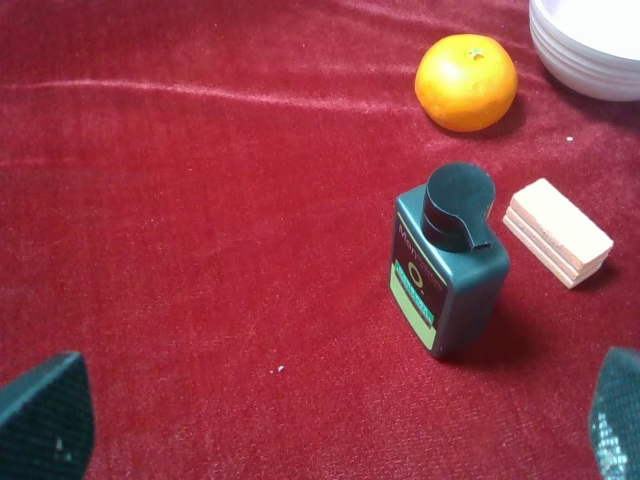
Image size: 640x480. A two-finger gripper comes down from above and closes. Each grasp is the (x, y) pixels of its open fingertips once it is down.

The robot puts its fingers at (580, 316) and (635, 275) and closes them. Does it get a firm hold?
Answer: No

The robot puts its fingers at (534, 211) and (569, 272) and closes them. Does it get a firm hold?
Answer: No

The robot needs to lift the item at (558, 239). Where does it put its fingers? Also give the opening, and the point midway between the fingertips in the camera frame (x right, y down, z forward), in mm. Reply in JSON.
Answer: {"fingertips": [[508, 198], [591, 292]], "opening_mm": 85, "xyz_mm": [149, 0, 410]}

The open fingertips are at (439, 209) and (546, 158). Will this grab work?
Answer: No

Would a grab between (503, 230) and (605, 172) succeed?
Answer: No

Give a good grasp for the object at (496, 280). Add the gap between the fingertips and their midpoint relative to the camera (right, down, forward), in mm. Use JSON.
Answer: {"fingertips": [[385, 249], [513, 199]], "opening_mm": 73, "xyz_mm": [63, -10, 308]}

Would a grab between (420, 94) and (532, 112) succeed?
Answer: No

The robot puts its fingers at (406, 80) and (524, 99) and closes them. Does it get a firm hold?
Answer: Yes

